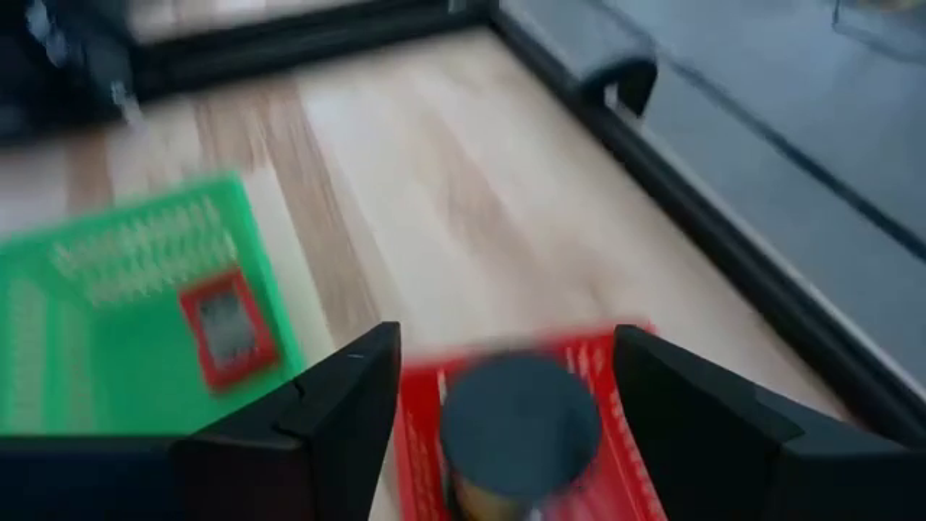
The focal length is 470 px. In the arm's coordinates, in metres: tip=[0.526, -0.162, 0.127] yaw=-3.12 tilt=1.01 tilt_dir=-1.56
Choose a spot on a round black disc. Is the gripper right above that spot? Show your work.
Round black disc: at (517, 420)
Going straight down, the gripper lands at: (497, 397)
Gap right in the picture: about 0.005 m
Gap up in the picture: about -0.006 m
Picture right, in the arm's axes = (cos(yaw), sin(yaw)) = (cos(-3.12), sin(-3.12)) = (-1.000, -0.022)
Picture up, in the arm's axes = (-sin(yaw), cos(yaw)) = (0.022, -1.000)
Move = gap right * picture right + gap up * picture up = 0.005 * (-1.000, -0.022) + (-0.006) * (0.022, -1.000) = (-0.005, 0.006) m
New position = tip + move = (0.526, -0.162) + (-0.005, 0.006) = (0.521, -0.156) m
Distance to move = sqrt((-0.005)^2 + 0.006^2) = 0.008 m
Lined up (within 0.02 m)? 0.008 < 0.02, so yes
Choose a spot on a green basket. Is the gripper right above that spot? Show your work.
Green basket: at (117, 313)
Going straight down, the gripper lands at: (497, 397)
Gap right in the picture: about -0.200 m
Gap up in the picture: about 0.083 m
Picture right, in the arm's axes = (cos(yaw), sin(yaw)) = (cos(-3.12), sin(-3.12)) = (-1.000, -0.022)
Picture up, in the arm's axes = (-sin(yaw), cos(yaw)) = (0.022, -1.000)
Move = gap right * picture right + gap up * picture up = -0.200 * (-1.000, -0.022) + 0.083 * (0.022, -1.000) = (0.202, -0.079) m
New position = tip + move = (0.526, -0.162) + (0.202, -0.079) = (0.728, -0.241) m
Distance to move = sqrt(0.202^2 + (-0.079)^2) = 0.217 m
Lined up (within 0.02 m)? 0.217 >= 0.02, so no
